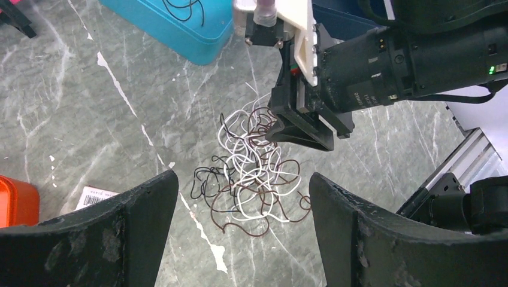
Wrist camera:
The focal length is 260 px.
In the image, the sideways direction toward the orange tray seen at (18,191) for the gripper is left.
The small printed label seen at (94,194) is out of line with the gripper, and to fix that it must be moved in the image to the right.
